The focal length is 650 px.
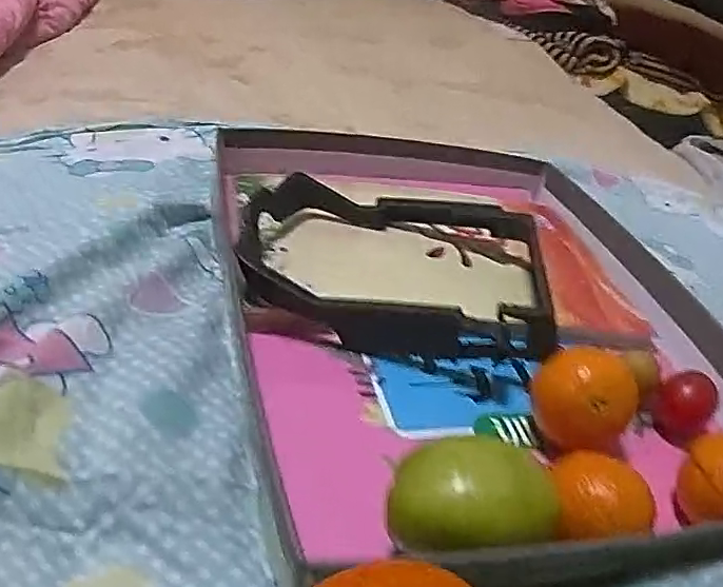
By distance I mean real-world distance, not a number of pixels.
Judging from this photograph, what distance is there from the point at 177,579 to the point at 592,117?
2.614 ft

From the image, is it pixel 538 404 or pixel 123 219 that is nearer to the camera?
pixel 538 404

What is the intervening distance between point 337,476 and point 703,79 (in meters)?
1.838

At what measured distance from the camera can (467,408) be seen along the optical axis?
0.791 feet

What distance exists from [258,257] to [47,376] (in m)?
0.103

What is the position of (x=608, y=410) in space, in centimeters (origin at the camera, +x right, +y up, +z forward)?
(8.6, -3.8, 21.1)

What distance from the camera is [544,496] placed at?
16.8cm

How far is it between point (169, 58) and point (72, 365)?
557 millimetres

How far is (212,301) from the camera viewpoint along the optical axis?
0.272 m

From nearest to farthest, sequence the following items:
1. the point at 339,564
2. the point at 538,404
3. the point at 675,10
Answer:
the point at 339,564 → the point at 538,404 → the point at 675,10

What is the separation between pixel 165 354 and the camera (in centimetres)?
23.0

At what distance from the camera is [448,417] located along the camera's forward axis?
235mm

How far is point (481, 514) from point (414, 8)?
1441 mm

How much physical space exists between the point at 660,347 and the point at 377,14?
3.485 ft

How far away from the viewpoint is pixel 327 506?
190 mm

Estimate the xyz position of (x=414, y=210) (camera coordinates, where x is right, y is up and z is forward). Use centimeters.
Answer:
(2.7, 4.4, 33.5)

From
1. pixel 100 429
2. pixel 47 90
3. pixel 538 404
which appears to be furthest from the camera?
pixel 47 90

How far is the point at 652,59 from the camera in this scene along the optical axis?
1.577 metres

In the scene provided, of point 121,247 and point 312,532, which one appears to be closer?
point 312,532

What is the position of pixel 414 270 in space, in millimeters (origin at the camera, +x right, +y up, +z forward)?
(25, 11, 306)

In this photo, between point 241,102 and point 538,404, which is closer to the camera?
point 538,404

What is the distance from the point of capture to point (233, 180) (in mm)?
373

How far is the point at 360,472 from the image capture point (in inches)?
8.06
